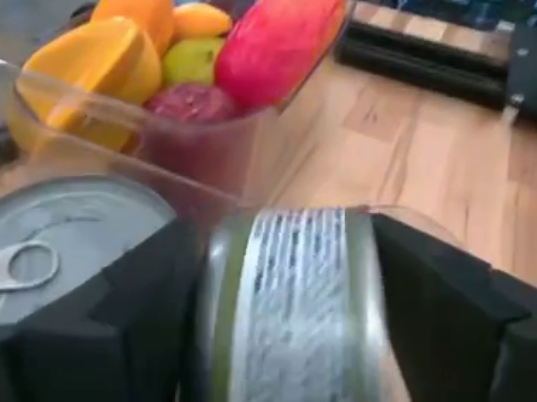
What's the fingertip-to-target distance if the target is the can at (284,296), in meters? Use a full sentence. Measured at the fingertips, my distance to the can at (284,296) is 0.032 meters.
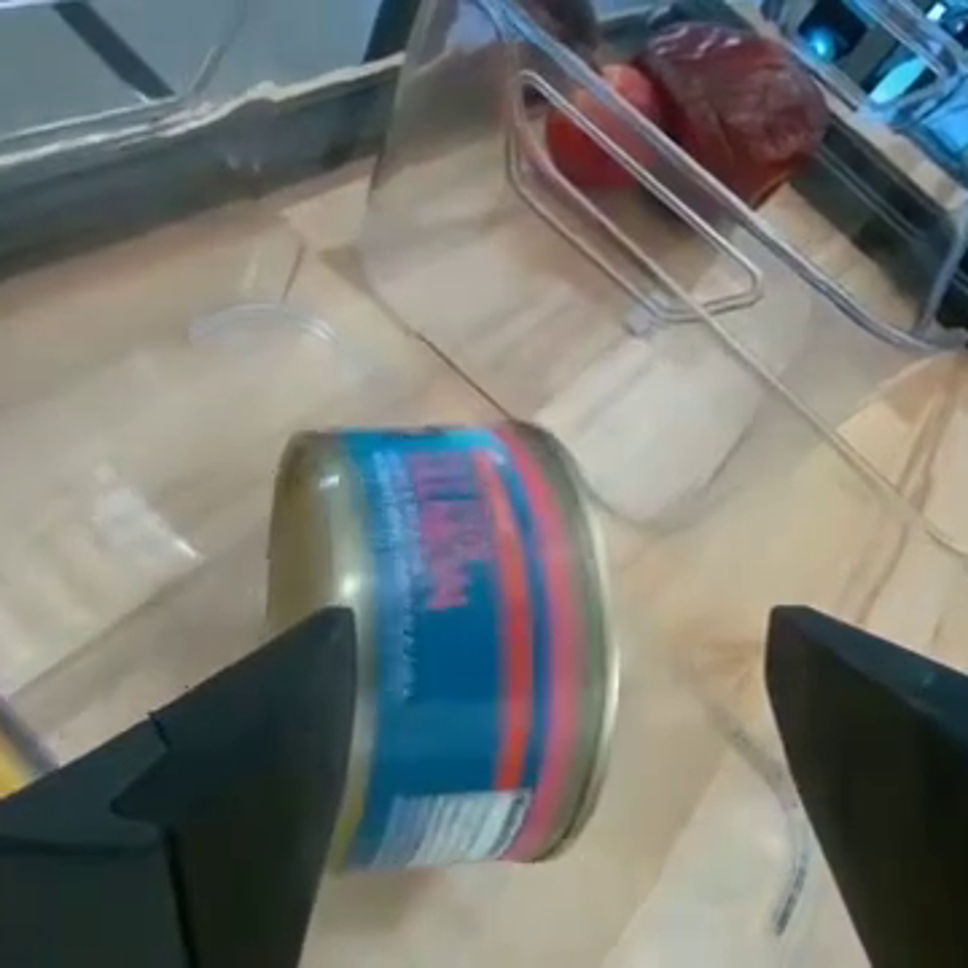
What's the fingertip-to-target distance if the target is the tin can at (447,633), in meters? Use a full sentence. Measured at the fingertips, my distance to the tin can at (447,633) is 0.025 meters.
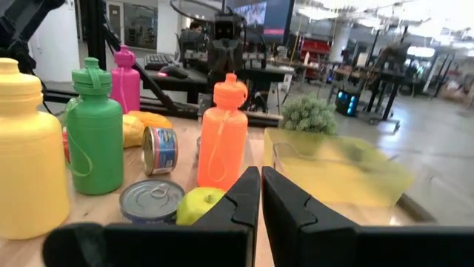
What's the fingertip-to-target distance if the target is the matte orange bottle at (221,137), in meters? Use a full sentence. Measured at the fingertips, my distance to the matte orange bottle at (221,137) is 0.238 meters.
